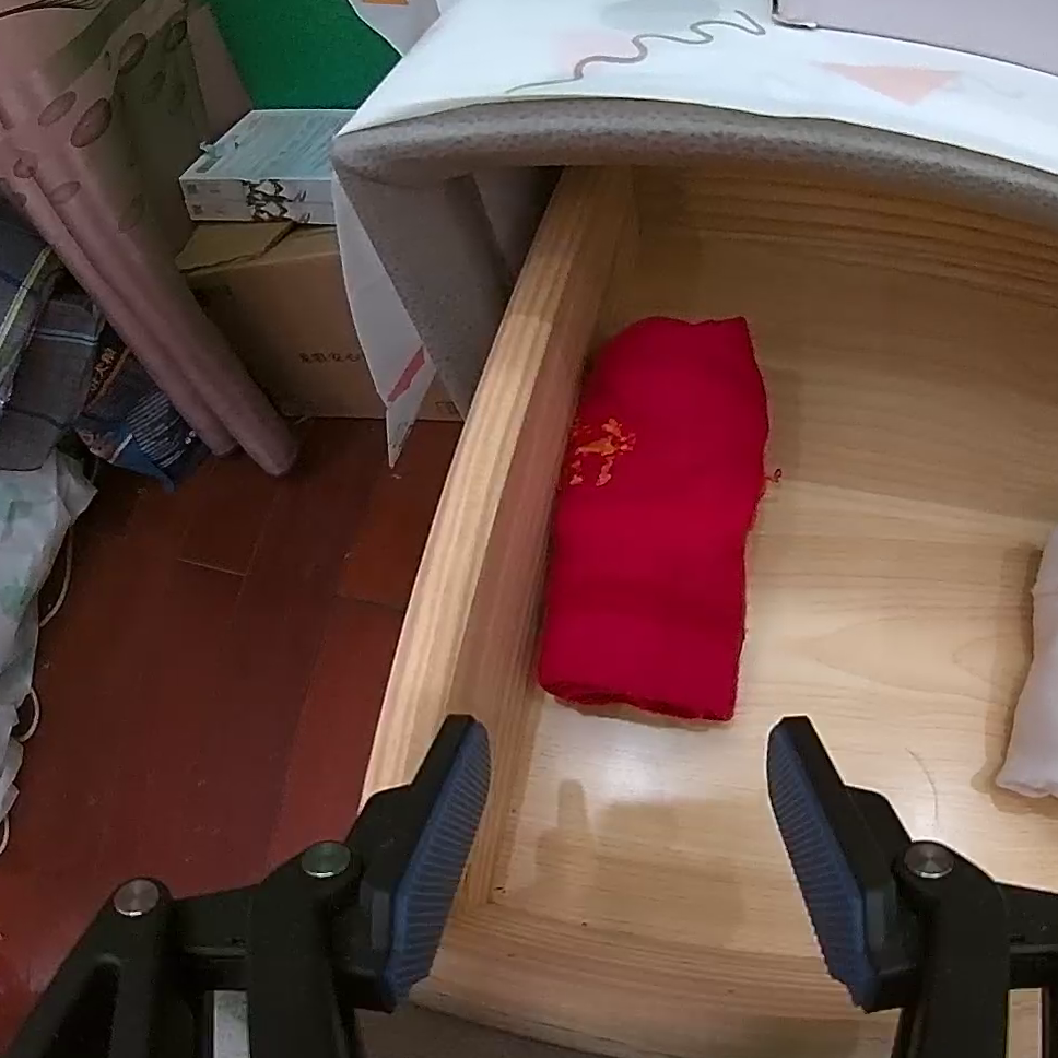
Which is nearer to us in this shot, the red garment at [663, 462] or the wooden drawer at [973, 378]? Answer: the red garment
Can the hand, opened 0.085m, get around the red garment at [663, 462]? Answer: yes
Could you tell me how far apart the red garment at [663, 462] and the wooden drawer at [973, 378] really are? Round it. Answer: about 15cm
